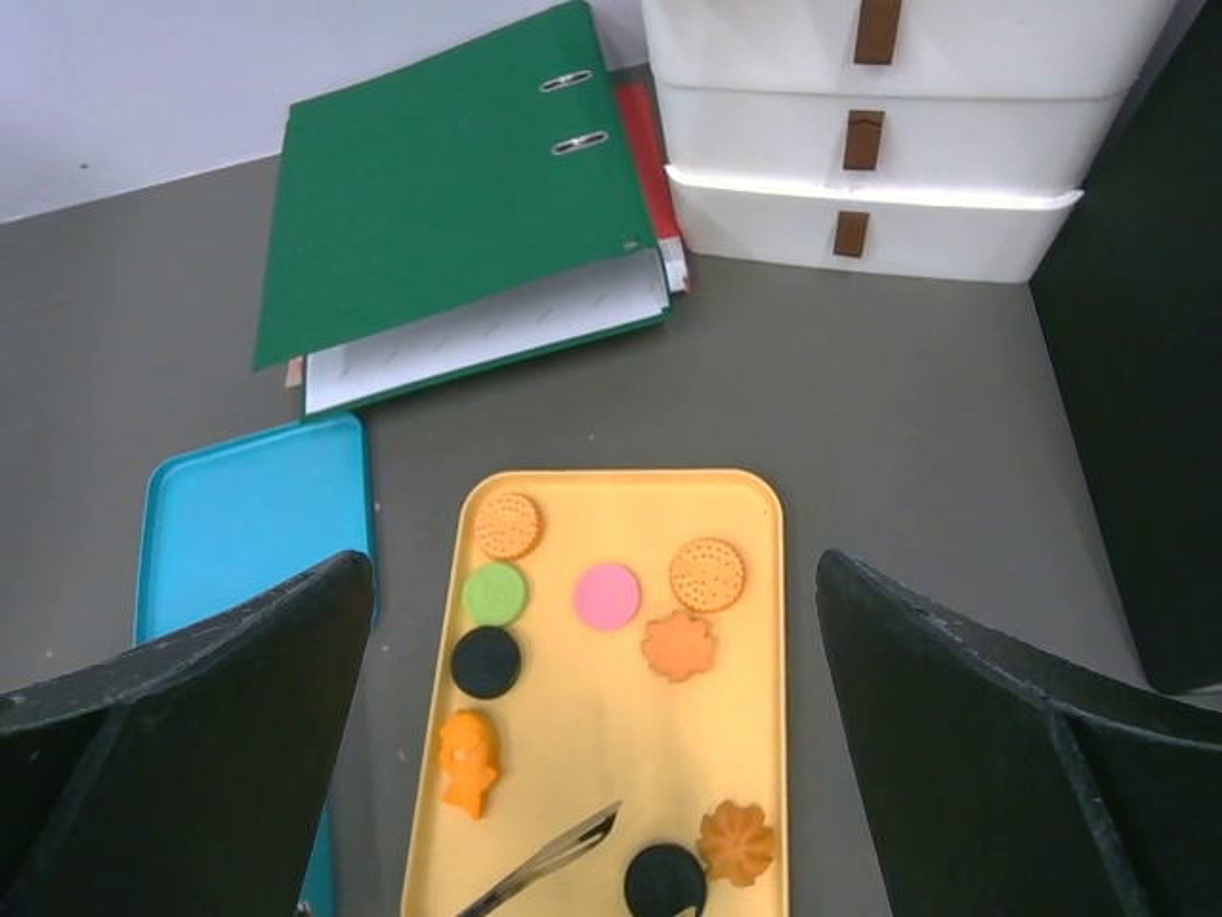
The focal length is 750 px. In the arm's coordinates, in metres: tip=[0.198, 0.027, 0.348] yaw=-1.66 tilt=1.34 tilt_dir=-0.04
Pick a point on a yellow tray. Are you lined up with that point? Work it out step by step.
Yellow tray: pixel (596, 730)
Where the gripper would land, going straight down: (711, 744)
Offset right in the image ≈ -0.070 m
Offset up in the image ≈ 0.010 m
Image right, in the arm's axes = (cos(yaw), sin(yaw)) = (cos(-1.66), sin(-1.66)) = (-0.089, -0.996)
Image up, in the arm's axes = (-sin(yaw), cos(yaw)) = (0.996, -0.089)
Move = offset right * image right + offset up * image up = -0.070 * (-0.089, -0.996) + 0.010 * (0.996, -0.089) = (0.016, 0.069) m
New position = tip + move = (0.198, 0.027) + (0.016, 0.069) = (0.214, 0.096) m
Distance to move = sqrt(0.016^2 + 0.069^2) = 0.071 m
Lined up (within 0.02 m)? 0.071 >= 0.02, so no
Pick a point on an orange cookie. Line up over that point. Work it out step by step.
Orange cookie: pixel (707, 568)
Where the gripper would land, going straight down: (711, 744)
Offset right in the image ≈ 0.005 m
Offset up in the image ≈ 0.106 m
Image right, in the arm's axes = (cos(yaw), sin(yaw)) = (cos(-1.66), sin(-1.66)) = (-0.089, -0.996)
Image up, in the arm's axes = (-sin(yaw), cos(yaw)) = (0.996, -0.089)
Move = offset right * image right + offset up * image up = 0.005 * (-0.089, -0.996) + 0.106 * (0.996, -0.089) = (0.105, -0.014) m
New position = tip + move = (0.198, 0.027) + (0.105, -0.014) = (0.303, 0.013) m
Distance to move = sqrt(0.105^2 + (-0.014)^2) = 0.106 m
Lined up already (within 0.02 m)? 0.106 >= 0.02, so no
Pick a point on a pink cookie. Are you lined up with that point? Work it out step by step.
Pink cookie: pixel (608, 591)
Where the gripper would land, going straight down: (711, 744)
Offset right in the image ≈ -0.061 m
Offset up in the image ≈ 0.096 m
Image right, in the arm's axes = (cos(yaw), sin(yaw)) = (cos(-1.66), sin(-1.66)) = (-0.089, -0.996)
Image up, in the arm's axes = (-sin(yaw), cos(yaw)) = (0.996, -0.089)
Move = offset right * image right + offset up * image up = -0.061 * (-0.089, -0.996) + 0.096 * (0.996, -0.089) = (0.101, 0.052) m
New position = tip + move = (0.198, 0.027) + (0.101, 0.052) = (0.299, 0.079) m
Distance to move = sqrt(0.101^2 + 0.052^2) = 0.114 m
Lined up (within 0.02 m)? 0.114 >= 0.02, so no
